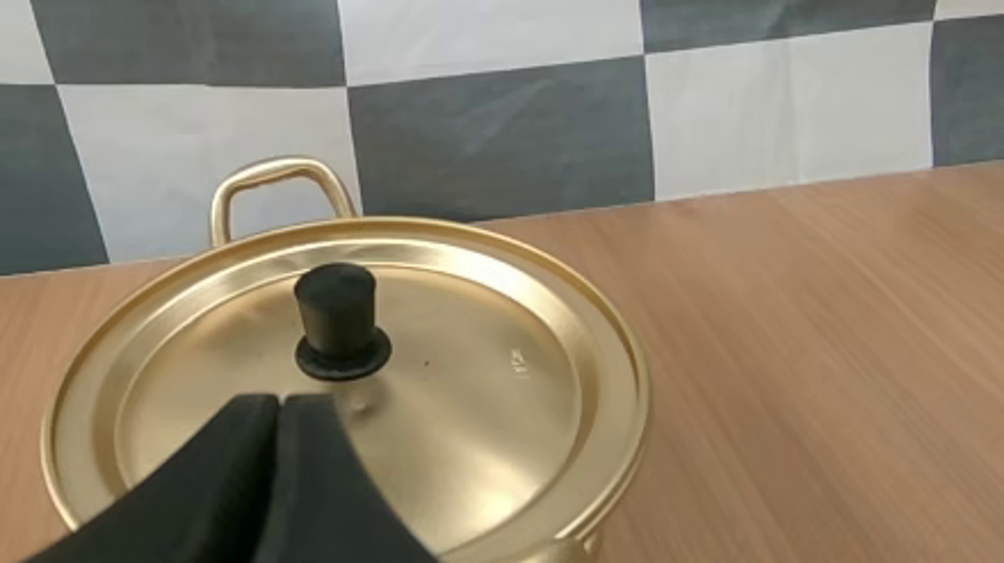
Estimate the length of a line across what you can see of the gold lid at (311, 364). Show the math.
Physical size ≈ 16.4 cm
Opposite edges: (103, 326), (643, 427)
Size in pixels = sqrt((643 - 103)^2 + (427 - 326)^2) = 549 px
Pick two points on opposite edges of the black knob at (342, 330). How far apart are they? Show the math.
Physical size ≈ 3.3 cm
Opposite edges: (340, 264), (344, 378)
Size in pixels = sqrt((344 - 340)^2 + (378 - 264)^2) = 114 px
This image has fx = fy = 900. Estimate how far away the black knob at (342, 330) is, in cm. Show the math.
Depth = focal length * physical size / size in pixels = 900 * 3.3 / 114 = 26.1 cm
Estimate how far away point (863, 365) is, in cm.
37.6
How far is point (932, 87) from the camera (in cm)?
47.3
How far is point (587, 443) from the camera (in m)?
0.225
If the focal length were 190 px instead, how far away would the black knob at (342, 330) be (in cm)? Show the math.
Depth = focal length * physical size / size in pixels = 190 * 3.3 / 114 = 5.5 cm
